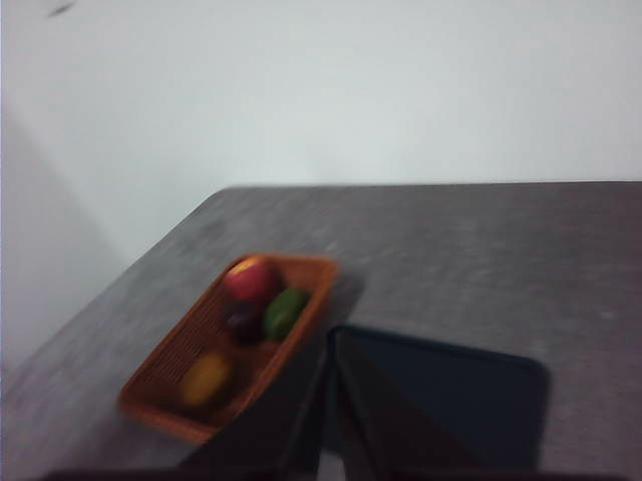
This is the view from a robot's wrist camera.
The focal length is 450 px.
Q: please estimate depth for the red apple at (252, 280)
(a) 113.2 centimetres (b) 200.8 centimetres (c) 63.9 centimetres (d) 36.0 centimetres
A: c
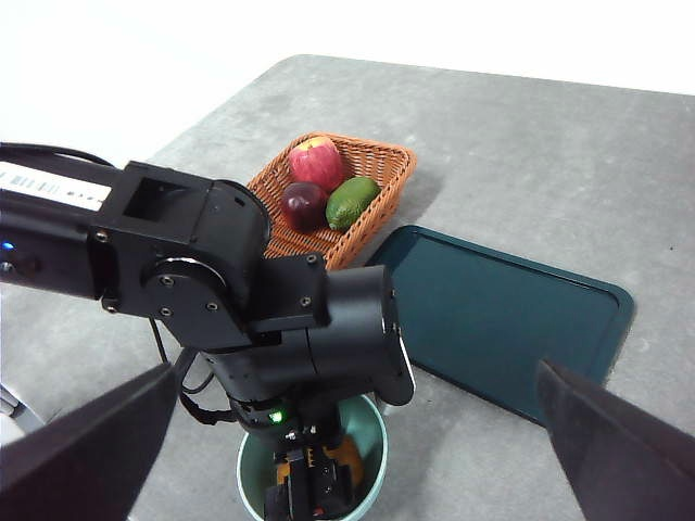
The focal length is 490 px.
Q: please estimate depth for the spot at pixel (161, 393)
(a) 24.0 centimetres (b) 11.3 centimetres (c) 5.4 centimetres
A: b
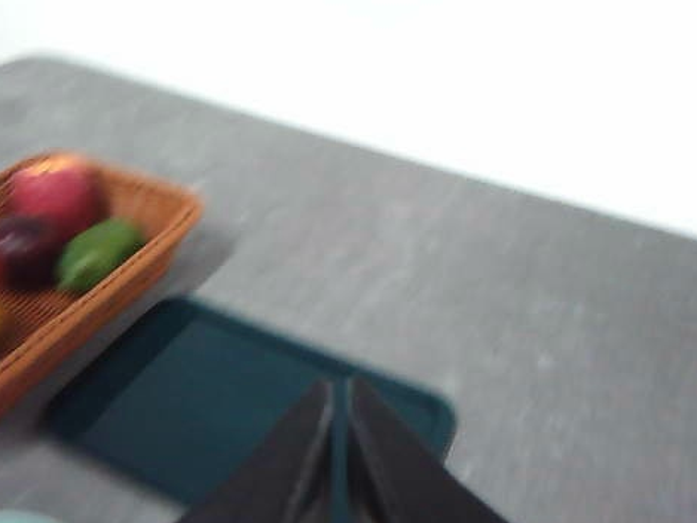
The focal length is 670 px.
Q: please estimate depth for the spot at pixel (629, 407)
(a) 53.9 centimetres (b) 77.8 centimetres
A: a
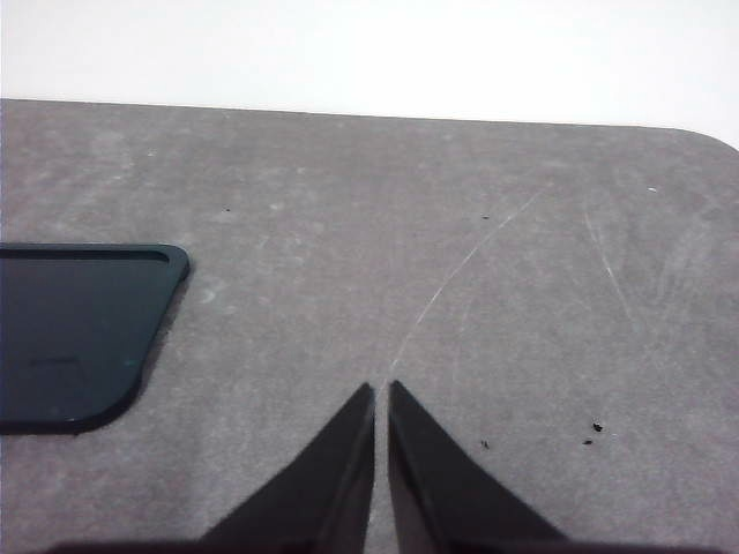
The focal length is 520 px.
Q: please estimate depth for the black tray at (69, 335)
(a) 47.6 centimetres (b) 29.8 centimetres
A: b
